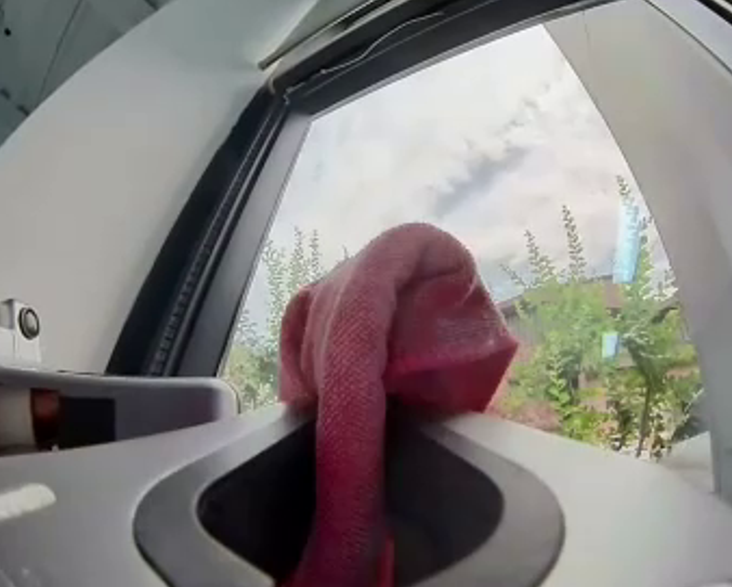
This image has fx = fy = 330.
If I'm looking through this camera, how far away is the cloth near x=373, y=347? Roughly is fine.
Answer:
9 cm
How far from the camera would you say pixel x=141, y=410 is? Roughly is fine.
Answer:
12 cm
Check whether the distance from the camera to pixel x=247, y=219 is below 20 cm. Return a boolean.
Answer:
false
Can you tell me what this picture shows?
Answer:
A reddish cloth is bunched up close to the camera in front of a window, with leafy plants and a cloudy sky outside.
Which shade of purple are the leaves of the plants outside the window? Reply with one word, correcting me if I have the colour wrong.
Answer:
Green
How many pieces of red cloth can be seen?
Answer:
There is one piece of red cloth.
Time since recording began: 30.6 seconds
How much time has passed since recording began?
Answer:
30.6 seconds have passed since recording began.
